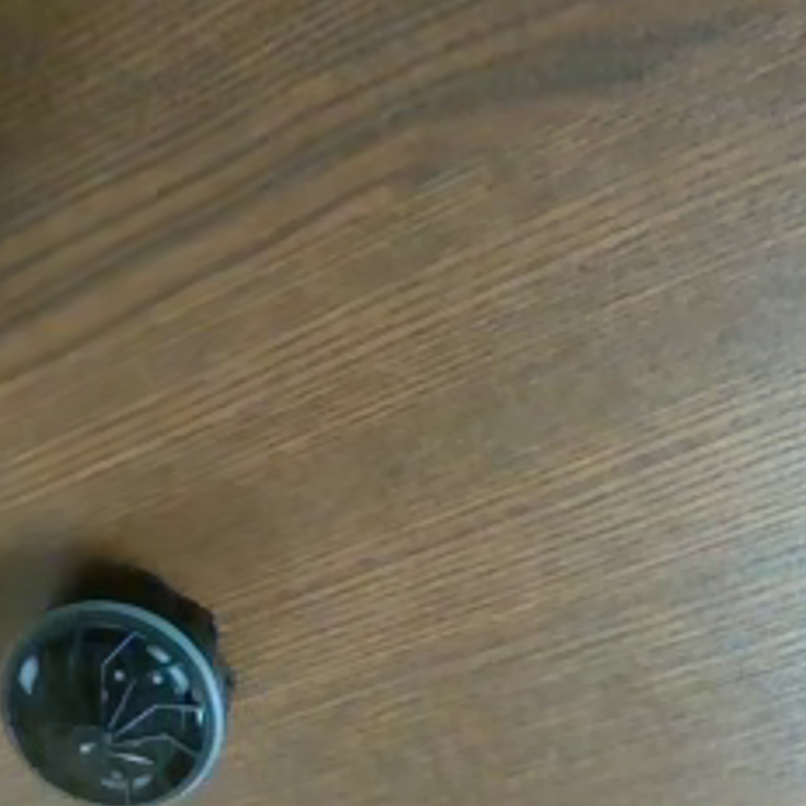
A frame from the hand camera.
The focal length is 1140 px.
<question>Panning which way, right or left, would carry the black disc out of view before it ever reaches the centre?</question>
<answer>Right</answer>
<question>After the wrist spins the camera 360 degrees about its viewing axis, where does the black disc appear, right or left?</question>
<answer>Left</answer>
